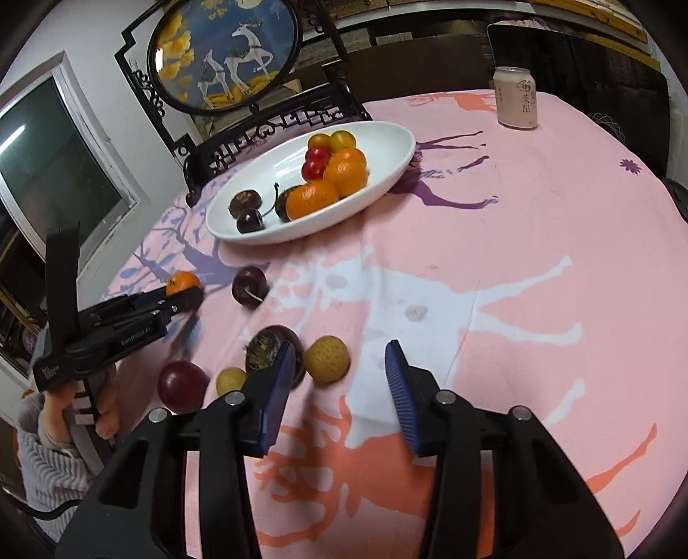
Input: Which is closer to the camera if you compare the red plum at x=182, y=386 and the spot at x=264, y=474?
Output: The spot at x=264, y=474 is closest.
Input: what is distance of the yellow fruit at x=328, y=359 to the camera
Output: 0.134 m or so.
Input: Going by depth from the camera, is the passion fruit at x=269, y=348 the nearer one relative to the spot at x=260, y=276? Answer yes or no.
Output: yes
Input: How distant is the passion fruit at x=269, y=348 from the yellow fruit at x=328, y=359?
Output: Somewhere around 0.036 m.
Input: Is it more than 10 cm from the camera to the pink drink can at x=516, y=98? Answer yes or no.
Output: yes
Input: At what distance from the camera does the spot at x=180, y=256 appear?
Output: It's 0.320 m away.
